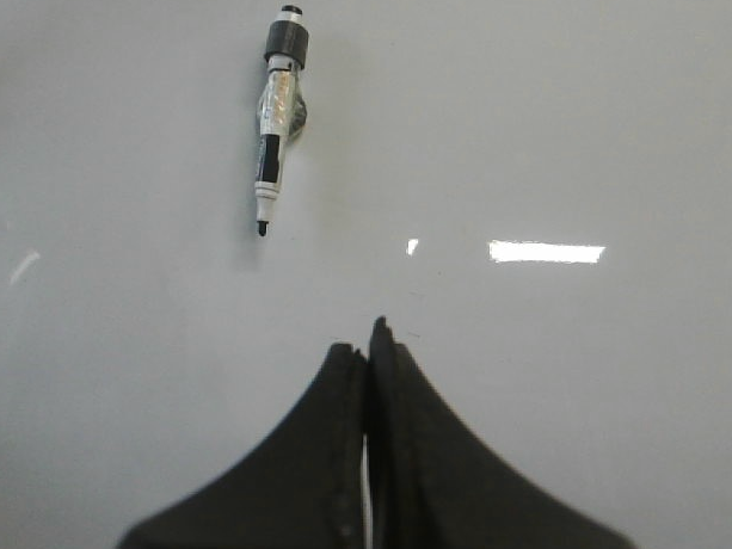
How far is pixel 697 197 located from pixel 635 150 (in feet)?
0.155

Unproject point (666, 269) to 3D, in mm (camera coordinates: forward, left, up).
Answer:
(359, -184, 3)

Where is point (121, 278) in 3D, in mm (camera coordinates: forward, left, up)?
(360, 149, -2)

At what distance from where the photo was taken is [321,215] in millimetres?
362

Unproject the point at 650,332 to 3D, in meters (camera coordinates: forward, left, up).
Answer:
(0.356, -0.172, -0.035)

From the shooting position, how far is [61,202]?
36.2 cm

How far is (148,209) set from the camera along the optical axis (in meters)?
0.362

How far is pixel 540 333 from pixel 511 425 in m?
0.057

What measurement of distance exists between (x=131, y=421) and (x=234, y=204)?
0.470 feet

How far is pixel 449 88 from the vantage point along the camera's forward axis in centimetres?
36.8

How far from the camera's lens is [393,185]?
1.194 ft

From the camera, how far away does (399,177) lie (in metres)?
0.364

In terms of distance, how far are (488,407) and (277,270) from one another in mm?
152

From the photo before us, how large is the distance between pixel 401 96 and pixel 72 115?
0.677ft

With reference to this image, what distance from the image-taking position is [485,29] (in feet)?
1.218

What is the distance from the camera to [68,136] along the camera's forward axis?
0.365 meters

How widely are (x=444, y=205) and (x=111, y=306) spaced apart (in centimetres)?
21.2

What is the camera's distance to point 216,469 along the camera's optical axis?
0.355 meters
